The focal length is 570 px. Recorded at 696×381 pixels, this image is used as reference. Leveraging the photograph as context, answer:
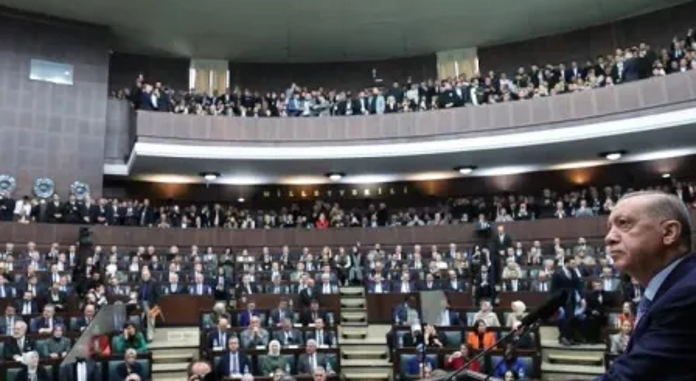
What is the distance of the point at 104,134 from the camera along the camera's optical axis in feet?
51.4

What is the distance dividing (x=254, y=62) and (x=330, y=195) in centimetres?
525

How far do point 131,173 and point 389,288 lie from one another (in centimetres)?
916

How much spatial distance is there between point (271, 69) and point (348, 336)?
1182 cm

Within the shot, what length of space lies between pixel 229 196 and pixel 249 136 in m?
2.87

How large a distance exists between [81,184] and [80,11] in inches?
189

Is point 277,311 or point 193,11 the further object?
point 193,11

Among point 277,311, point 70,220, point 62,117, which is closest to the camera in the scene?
point 277,311

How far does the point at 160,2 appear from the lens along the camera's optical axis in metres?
14.9

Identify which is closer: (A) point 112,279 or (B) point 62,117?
(A) point 112,279

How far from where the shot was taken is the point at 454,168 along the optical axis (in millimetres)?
17085

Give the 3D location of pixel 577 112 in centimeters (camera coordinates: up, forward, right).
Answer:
(181, 1480, 531)

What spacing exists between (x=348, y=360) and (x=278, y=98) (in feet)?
33.9

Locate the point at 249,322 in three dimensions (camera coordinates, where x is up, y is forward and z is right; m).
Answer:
(-2.09, 8.85, -1.57)

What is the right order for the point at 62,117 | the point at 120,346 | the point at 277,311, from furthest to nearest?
the point at 62,117 > the point at 277,311 > the point at 120,346

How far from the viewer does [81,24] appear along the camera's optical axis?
1581cm

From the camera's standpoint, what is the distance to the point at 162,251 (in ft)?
43.9

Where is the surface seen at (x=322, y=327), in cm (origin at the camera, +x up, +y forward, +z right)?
(-201, 837, -40)

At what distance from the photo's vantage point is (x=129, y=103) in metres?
16.3

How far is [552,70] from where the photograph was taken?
16079 mm

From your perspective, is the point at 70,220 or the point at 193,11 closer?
the point at 70,220

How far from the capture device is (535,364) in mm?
7124

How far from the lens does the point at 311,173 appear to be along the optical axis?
1721 cm
